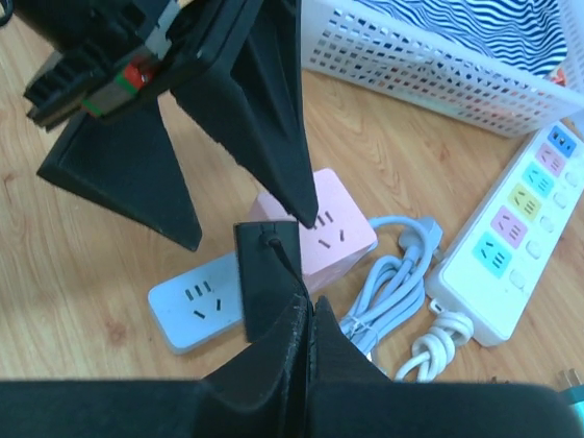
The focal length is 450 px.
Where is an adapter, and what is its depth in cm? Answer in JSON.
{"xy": [196, 299], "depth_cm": 28.6}
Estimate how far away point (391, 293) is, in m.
0.33
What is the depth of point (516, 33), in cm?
51.9
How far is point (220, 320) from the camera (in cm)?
28.6
